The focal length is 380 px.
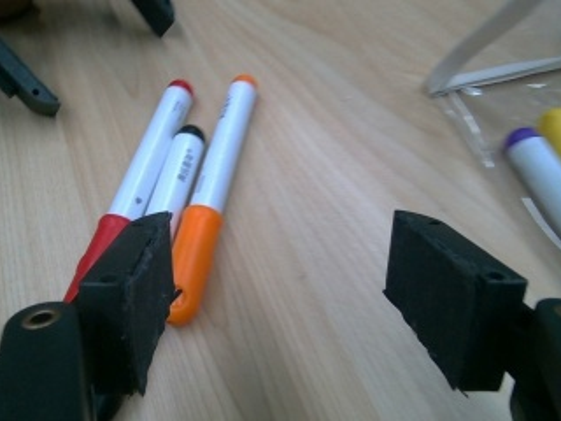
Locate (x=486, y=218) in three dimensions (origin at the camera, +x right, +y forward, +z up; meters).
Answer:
(0.093, 0.181, -0.004)

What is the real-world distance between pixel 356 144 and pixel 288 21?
0.113 m

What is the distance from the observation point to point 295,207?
17.8cm

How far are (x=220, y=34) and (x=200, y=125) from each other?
3.24 inches

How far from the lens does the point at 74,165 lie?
0.183 meters

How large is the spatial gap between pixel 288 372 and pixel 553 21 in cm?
28.5

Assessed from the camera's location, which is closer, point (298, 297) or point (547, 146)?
point (298, 297)

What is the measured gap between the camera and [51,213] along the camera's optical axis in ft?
0.551

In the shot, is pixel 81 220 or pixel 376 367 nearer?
pixel 376 367

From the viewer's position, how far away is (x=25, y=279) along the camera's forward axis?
15.0 cm

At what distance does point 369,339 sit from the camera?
0.149 meters

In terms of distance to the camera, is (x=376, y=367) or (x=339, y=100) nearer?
(x=376, y=367)

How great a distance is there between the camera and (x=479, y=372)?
76 millimetres

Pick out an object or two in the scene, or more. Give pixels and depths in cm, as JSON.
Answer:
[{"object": "black marker", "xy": [176, 176], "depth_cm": 16.6}, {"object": "orange marker", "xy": [216, 185], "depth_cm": 16.5}, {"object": "red marker", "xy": [141, 179], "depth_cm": 16.4}, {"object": "pouch", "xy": [491, 60], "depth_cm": 24.2}]

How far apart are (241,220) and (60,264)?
0.262 feet

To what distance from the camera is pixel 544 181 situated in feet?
0.584

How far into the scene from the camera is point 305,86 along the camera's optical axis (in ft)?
0.726

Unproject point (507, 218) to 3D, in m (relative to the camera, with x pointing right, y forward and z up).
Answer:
(0.103, 0.182, -0.004)
